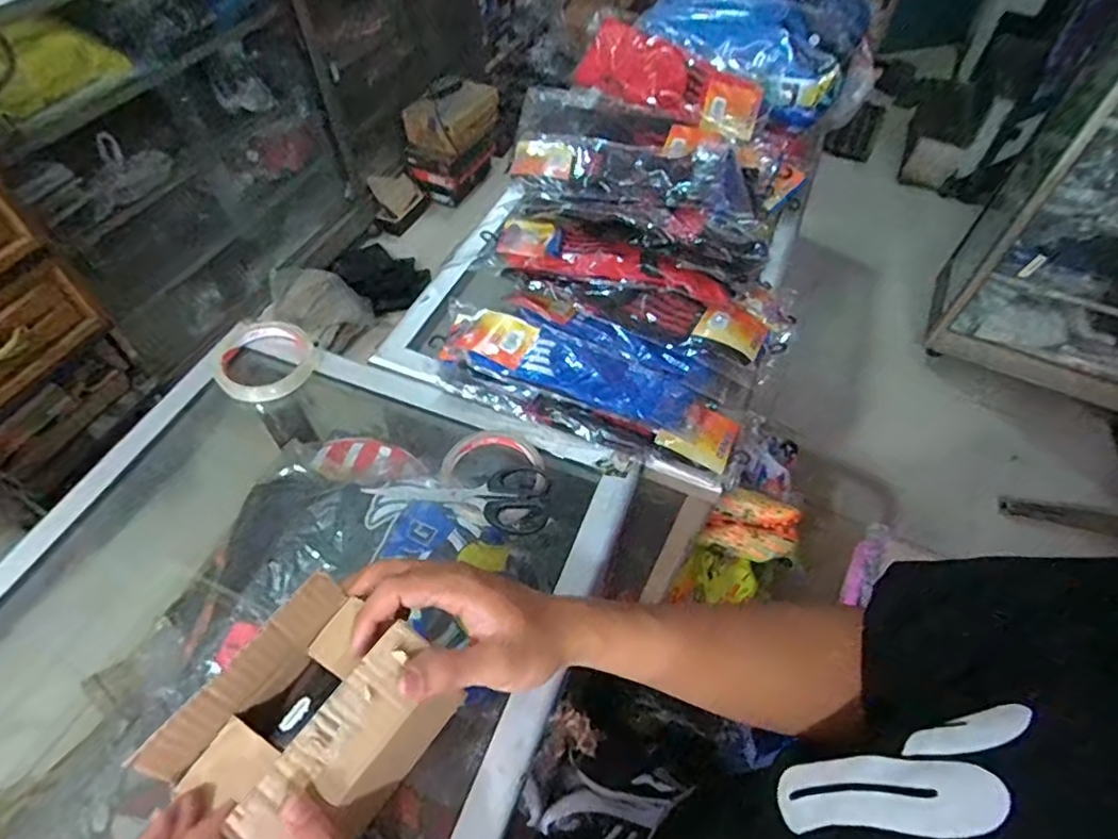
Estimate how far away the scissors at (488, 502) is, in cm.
50.7
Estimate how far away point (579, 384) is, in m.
0.573
